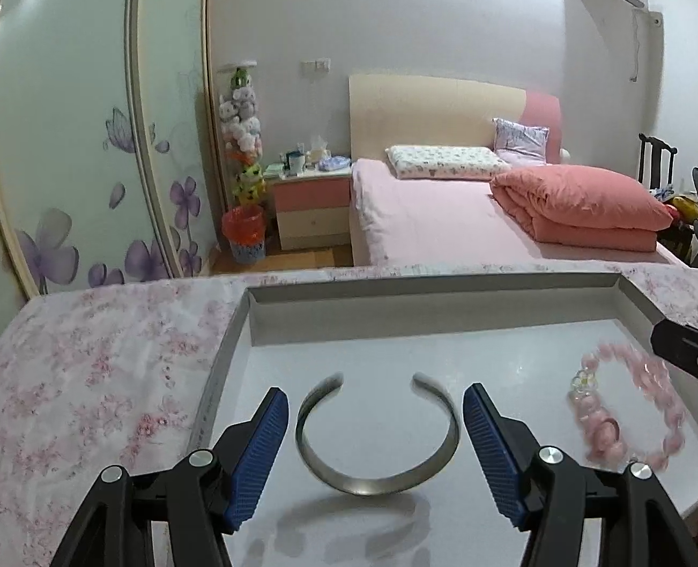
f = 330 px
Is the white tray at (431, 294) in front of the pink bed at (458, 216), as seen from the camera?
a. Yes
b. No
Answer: a
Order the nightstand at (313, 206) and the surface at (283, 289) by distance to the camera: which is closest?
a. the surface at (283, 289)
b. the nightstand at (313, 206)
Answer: a
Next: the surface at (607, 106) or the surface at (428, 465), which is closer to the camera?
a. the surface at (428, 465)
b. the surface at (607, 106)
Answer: a
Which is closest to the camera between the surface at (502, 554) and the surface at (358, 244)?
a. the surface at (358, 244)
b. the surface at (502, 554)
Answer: b
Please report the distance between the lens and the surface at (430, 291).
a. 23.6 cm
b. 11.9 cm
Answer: a
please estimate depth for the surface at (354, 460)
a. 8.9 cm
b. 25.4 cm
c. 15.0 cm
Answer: c
